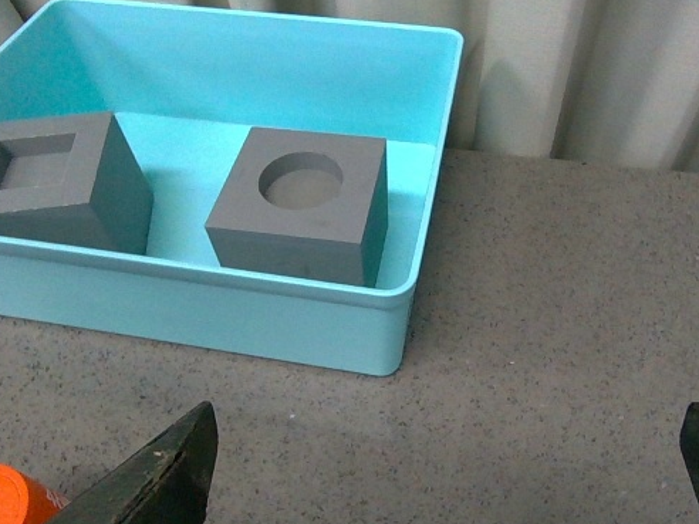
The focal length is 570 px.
**What forward distance along the tool axis separates the fingertips from the square-recess cube at [60, 178] (m)? Leave out the unit.**
0.263

**For the square-recess cube at [60, 178], what's the left/right correction for the gripper (m)? Leave out the unit. Use signs: + is right.**
-0.216

**Need the left-right offset of the box at [189, 77] wrt the fingertips. Give it in m. Leave out the unit. Positive means right.**
-0.175

**How far past the fingertips, in the pointing direction, is the box at [189, 77] (m)? Leave out the unit.**
0.410

